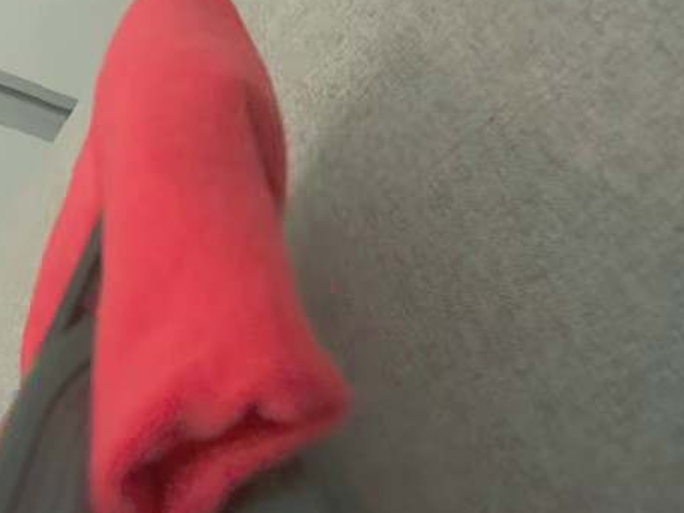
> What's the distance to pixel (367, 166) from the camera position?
It's roughly 7.7 in from the lens.
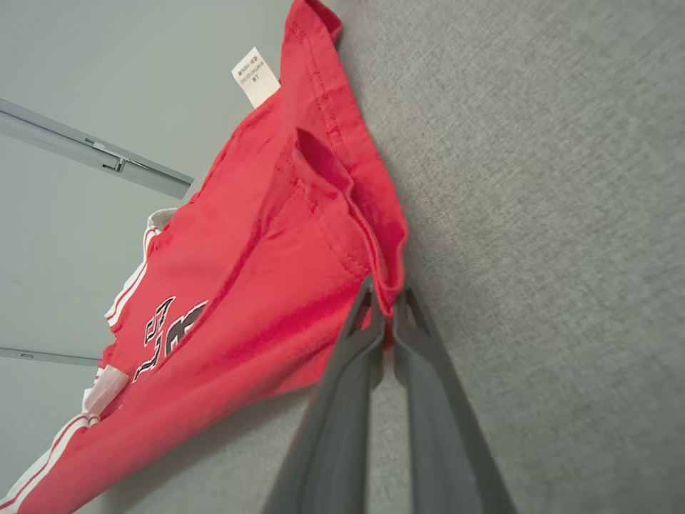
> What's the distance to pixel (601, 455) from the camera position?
It's roughly 3.0 in from the lens.
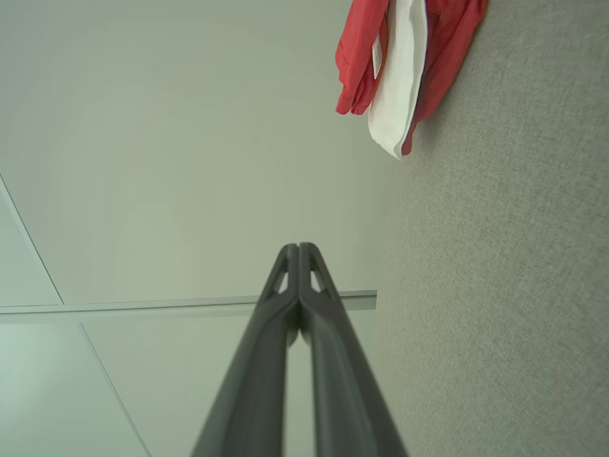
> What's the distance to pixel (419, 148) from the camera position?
It's roughly 11.1 in from the lens.
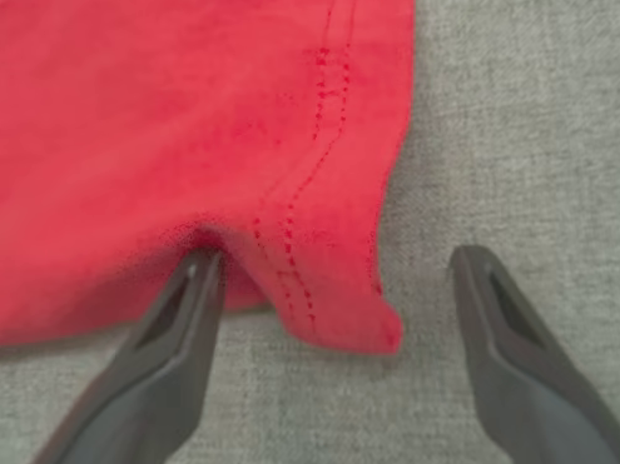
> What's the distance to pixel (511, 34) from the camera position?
It's roughly 4.5 in from the lens.
